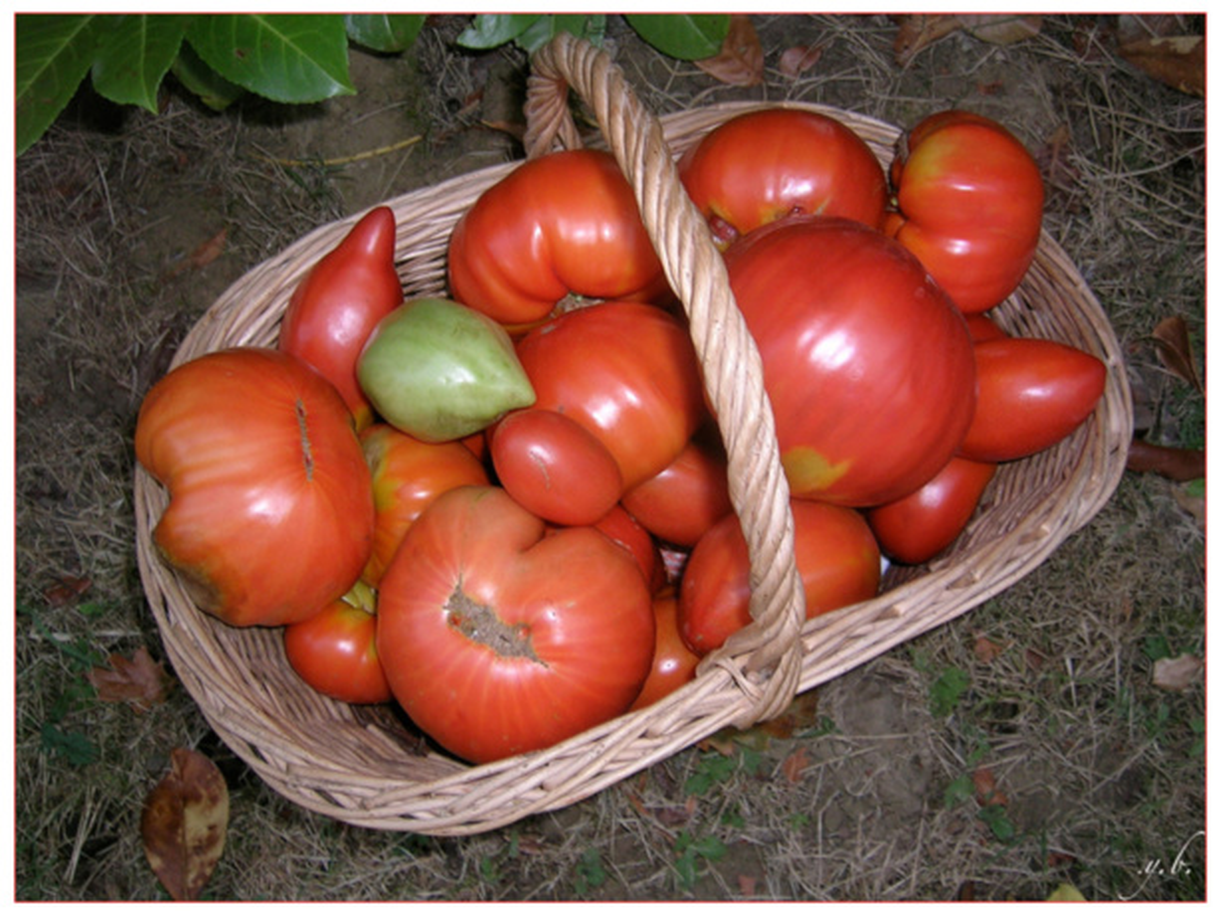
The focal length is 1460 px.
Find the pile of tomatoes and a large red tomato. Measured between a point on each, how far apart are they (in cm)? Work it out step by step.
Pile of tomatoes: pixel (597, 420), depth ~ 58.3 cm
Large red tomato: pixel (854, 359), depth ~ 54.3 cm
Difference across the image ~ 9.8 cm
Depth difference = 58.3 - 54.3 = 4.0 cm
Total distance = sqrt(difference across the image**2 + depth difference**2) = sqrt(9.8**2 + 4.0**2) = 10.6 cm
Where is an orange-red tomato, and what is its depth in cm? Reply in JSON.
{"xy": [510, 627], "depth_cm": 55.5}
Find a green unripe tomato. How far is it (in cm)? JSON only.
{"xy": [442, 370], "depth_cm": 57.8}
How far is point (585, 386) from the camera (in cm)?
58.5
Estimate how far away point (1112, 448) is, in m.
0.62
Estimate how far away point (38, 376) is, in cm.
81.9
